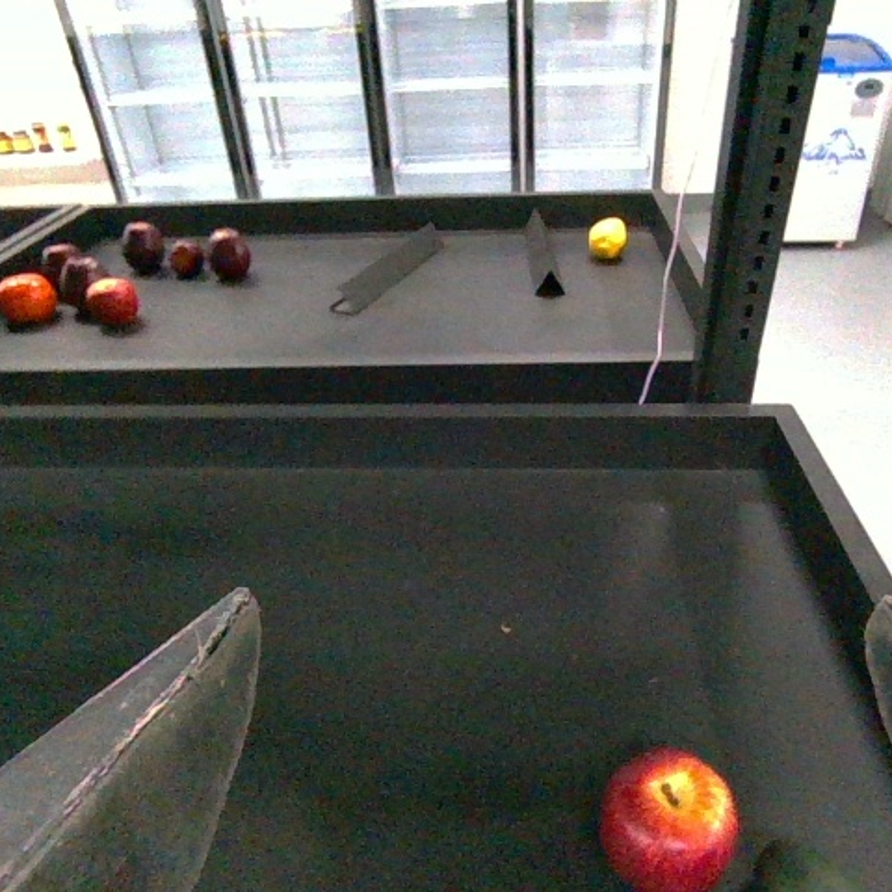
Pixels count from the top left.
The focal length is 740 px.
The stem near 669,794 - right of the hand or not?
Yes.

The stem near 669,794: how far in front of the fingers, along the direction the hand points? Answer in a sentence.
For the fingertips to be even with the stem near 669,794, the arm must advance 0.20 m.

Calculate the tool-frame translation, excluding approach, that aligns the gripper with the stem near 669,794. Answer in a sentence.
To line the gripper up with the stem near 669,794 in its own frame, it should move 0.09 m to the right and 0.32 m down.

